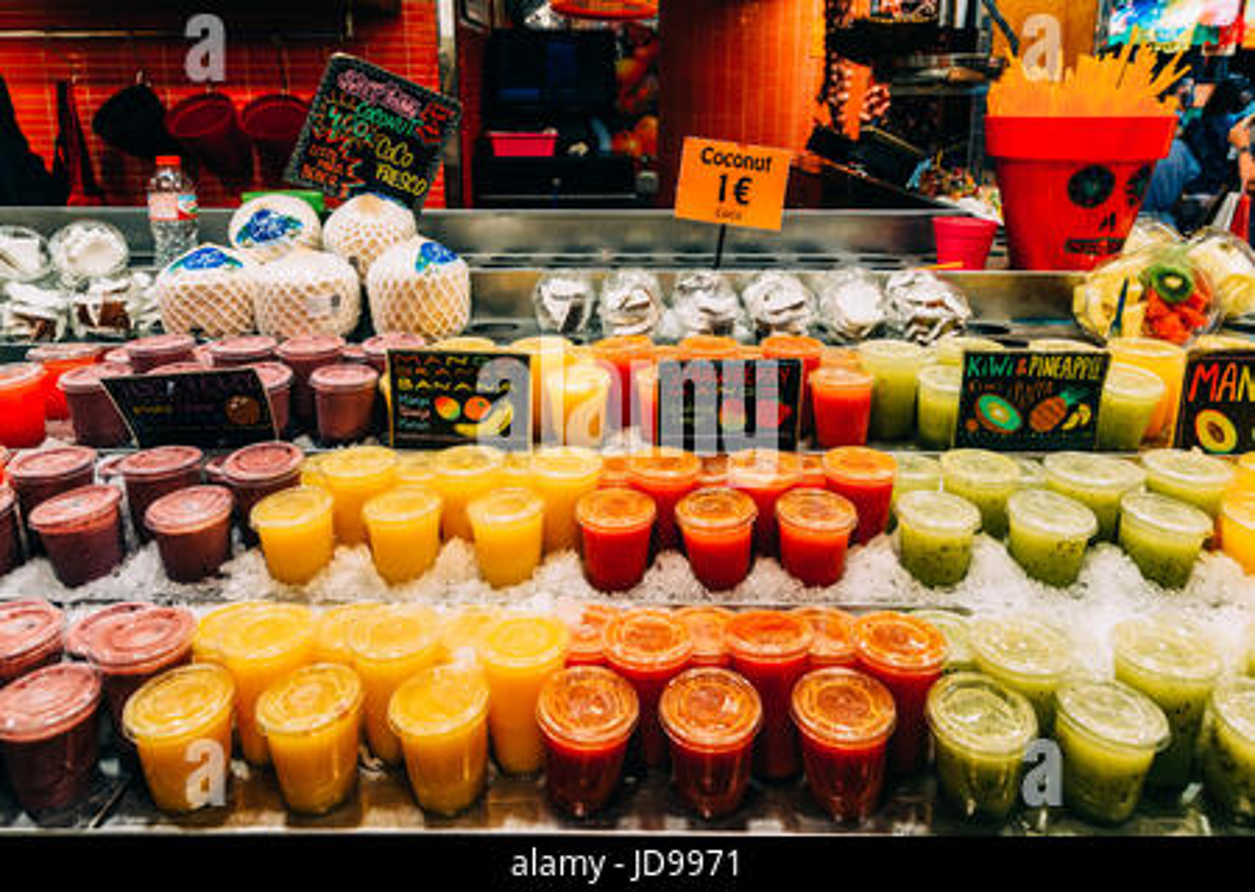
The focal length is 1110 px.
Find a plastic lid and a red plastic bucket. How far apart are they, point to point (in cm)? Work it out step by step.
Plastic lid: at (1114, 714), depth ≈ 83.0 cm
Red plastic bucket: at (1072, 182), depth ≈ 131.6 cm
Offset across the image ≈ 54.0 cm
Depth offset = 131.6 − 83.0 = 48.6 cm
Straight-line distance = √(offset across the image² + depth offset²) = √(54.0² + 48.6²) = 72.6 cm
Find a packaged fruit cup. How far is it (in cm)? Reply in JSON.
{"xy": [1169, 684], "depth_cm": 84.7}
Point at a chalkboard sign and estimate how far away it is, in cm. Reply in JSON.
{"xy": [372, 135], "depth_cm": 133.8}
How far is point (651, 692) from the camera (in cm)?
87.2
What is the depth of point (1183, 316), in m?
1.219
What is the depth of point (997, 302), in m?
1.350
